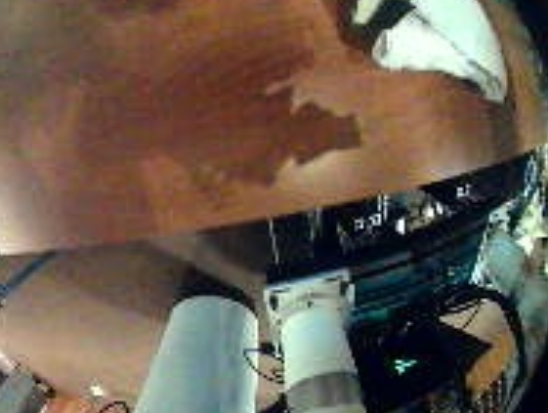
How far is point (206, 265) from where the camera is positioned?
1.12 m

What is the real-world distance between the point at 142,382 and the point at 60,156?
2.85m

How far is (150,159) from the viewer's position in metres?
0.18

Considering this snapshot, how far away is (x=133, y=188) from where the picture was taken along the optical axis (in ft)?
0.62

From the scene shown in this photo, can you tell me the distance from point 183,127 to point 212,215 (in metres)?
0.09

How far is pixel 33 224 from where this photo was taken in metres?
0.18

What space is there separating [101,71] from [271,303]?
36.6 cm

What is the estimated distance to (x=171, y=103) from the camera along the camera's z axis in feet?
0.55

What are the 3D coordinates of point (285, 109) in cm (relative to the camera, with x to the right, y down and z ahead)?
(1.4, -8.2, 18.6)

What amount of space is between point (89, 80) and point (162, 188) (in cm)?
13.5

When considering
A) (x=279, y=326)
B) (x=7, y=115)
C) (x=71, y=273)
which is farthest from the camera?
(x=71, y=273)

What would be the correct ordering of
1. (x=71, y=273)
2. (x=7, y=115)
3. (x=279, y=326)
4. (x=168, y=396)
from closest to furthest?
1. (x=7, y=115)
2. (x=279, y=326)
3. (x=168, y=396)
4. (x=71, y=273)

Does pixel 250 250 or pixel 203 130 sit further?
pixel 250 250

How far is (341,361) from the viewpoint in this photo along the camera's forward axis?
0.811ft

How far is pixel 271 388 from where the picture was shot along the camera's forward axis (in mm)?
1821

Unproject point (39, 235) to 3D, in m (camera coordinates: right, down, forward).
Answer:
(-0.320, 0.046, 0.186)

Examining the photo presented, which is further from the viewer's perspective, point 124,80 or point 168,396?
point 168,396

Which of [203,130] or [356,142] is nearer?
[203,130]

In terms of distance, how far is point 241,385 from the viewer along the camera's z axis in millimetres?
757

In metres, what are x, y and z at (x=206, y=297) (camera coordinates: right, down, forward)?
(-0.328, 0.490, 1.084)

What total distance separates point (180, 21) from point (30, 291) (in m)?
2.52

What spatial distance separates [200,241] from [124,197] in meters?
0.91

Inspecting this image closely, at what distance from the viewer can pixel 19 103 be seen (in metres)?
0.12
